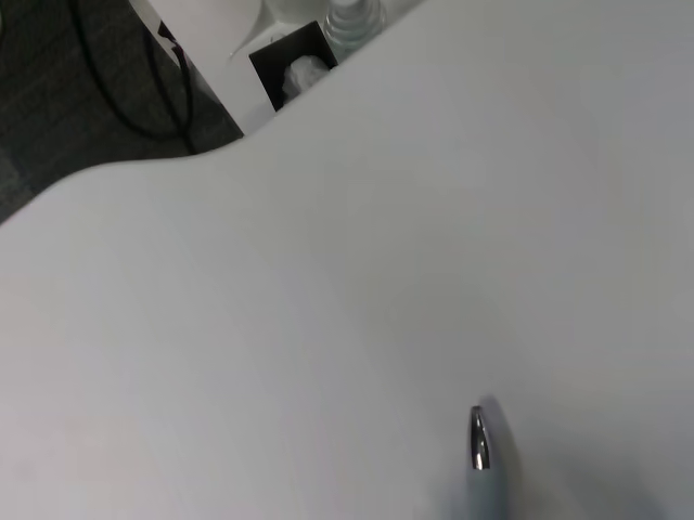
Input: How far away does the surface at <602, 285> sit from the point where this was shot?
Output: 0.189 m
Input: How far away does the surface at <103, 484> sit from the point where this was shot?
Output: 0.203 m
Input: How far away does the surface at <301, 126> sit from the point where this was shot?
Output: 0.199 m
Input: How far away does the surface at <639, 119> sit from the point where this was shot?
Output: 0.189 m
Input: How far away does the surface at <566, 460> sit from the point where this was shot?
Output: 0.189 m
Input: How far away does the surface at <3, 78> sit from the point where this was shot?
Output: 1.035 m
